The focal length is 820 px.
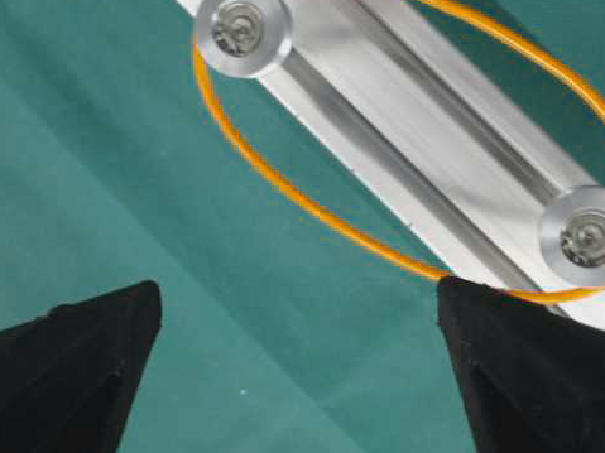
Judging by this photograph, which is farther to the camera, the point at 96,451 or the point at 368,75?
the point at 368,75

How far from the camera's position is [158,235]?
1.219 feet

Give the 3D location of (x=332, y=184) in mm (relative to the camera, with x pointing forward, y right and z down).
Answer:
(350, 13, -18)

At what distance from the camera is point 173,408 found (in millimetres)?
381

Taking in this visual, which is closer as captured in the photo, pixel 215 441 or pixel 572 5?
pixel 572 5

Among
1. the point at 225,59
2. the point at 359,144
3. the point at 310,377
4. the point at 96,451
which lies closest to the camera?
the point at 96,451

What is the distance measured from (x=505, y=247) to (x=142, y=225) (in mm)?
163

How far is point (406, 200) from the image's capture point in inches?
12.42

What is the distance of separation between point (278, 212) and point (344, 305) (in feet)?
0.16

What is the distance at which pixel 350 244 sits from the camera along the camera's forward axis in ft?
1.15

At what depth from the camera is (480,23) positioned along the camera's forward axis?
26.3 centimetres

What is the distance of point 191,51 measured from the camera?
357 mm

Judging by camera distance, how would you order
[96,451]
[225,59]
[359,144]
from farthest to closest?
[359,144] > [225,59] > [96,451]

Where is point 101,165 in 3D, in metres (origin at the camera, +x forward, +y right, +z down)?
(0.374, -0.092, -0.028)

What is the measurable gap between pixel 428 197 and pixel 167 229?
0.404 ft

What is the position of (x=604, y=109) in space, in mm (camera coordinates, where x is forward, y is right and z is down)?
(259, 94, -37)

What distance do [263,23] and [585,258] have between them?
13.2cm

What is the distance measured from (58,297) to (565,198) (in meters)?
0.24

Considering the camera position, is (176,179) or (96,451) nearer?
(96,451)

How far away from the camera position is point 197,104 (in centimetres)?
35.9

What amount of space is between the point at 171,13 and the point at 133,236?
10.1 centimetres

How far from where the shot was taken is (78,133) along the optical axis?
37.5 cm

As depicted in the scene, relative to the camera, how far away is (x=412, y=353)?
0.35m
